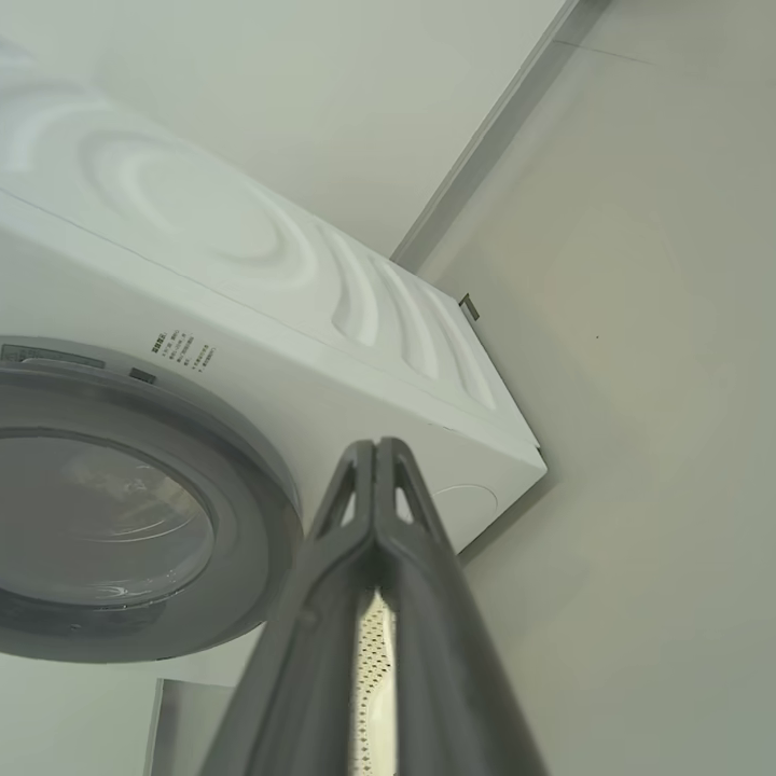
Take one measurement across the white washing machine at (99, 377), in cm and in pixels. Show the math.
True size: about 66.0 cm
Edge pixels: (59, 659), (138, 116)
Apparent size = sqrt((138 - 59)^2 + (659 - 116)^2) = 549 px
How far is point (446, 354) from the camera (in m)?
0.694
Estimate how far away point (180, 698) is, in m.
1.469
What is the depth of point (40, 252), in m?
0.379
